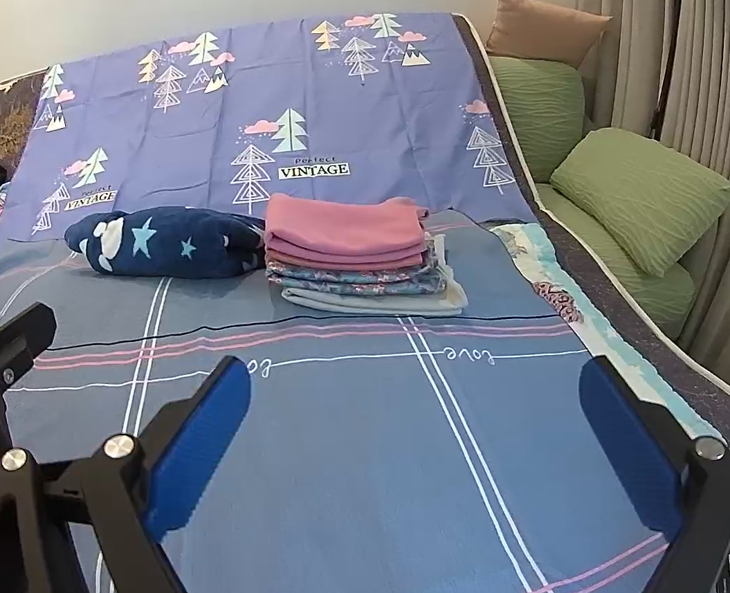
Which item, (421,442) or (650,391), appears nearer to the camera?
(421,442)

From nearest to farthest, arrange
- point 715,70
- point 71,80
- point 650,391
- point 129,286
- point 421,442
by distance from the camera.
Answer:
point 421,442, point 650,391, point 129,286, point 715,70, point 71,80

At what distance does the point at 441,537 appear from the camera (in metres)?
0.28

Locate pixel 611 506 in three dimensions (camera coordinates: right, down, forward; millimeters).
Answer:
(211, 198, 303)

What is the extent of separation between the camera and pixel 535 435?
0.38m

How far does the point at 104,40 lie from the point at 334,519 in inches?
63.97

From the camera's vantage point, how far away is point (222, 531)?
0.904ft

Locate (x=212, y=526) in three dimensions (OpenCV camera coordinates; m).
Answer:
(-0.119, 0.178, 0.278)

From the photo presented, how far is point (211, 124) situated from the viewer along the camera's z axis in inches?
40.35

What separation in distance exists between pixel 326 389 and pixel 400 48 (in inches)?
44.20

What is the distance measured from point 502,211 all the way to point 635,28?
31.75 inches

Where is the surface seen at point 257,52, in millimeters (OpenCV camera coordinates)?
(-349, -727, 1121)

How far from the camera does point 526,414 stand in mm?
407

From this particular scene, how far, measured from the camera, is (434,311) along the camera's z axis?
1.717 ft

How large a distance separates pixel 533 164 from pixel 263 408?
1111mm

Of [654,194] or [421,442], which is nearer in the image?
[421,442]

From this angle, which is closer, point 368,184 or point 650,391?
point 650,391

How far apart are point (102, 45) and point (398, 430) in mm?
1590

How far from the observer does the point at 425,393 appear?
16.30 inches

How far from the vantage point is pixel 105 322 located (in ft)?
1.59

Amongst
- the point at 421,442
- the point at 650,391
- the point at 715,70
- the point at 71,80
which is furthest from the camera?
the point at 71,80

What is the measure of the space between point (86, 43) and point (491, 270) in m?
1.57

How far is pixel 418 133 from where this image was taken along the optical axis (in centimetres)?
105.1
